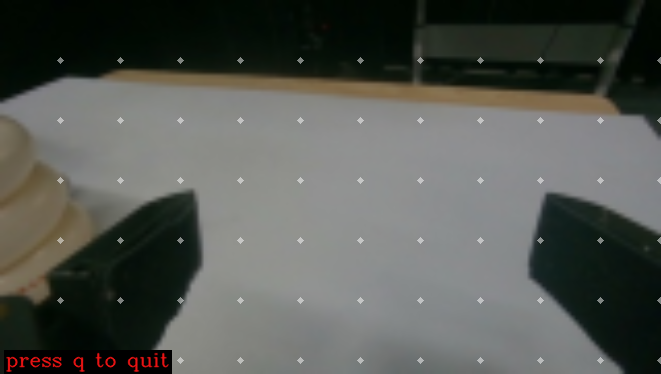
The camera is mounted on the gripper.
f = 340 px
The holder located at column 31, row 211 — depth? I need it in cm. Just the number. 18.2
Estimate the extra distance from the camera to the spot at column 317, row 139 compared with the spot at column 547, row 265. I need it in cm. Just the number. 25.0
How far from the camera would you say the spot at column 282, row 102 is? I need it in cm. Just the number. 40.7
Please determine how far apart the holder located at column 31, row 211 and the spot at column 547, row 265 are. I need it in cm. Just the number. 23.6
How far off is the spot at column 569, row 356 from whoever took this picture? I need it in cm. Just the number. 15.2
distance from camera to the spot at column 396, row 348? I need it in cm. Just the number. 16.2
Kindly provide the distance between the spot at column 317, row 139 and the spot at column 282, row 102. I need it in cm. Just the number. 10.7
